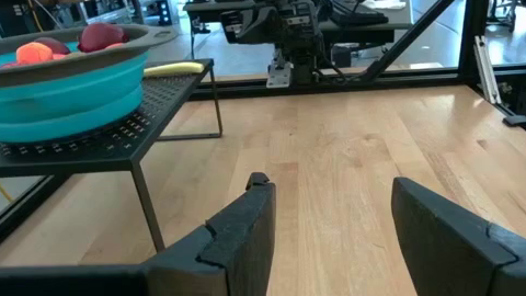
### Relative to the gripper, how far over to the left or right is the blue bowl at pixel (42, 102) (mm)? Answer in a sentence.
Centering the tool tip on the blue bowl at pixel (42, 102) calls for a sideways translation of 219 mm to the left.

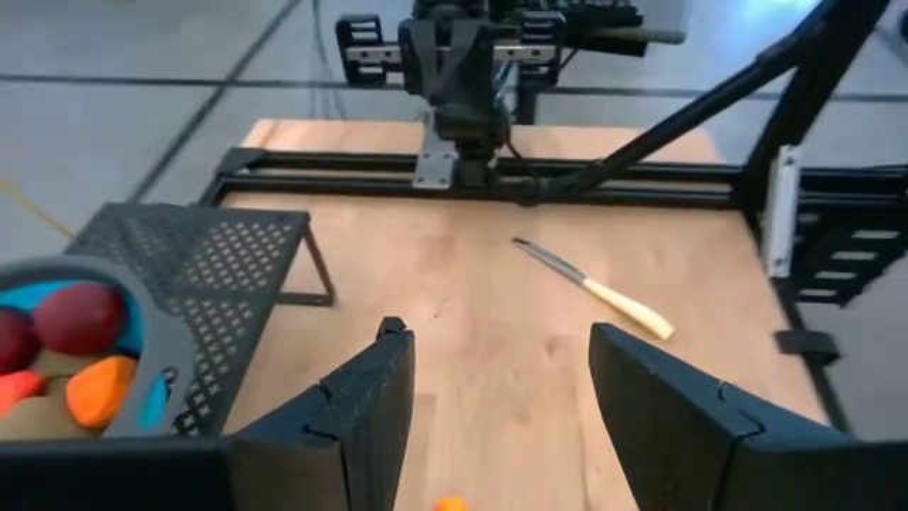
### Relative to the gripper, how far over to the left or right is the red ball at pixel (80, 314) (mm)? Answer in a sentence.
Centering the tool tip on the red ball at pixel (80, 314) calls for a sideways translation of 238 mm to the left.

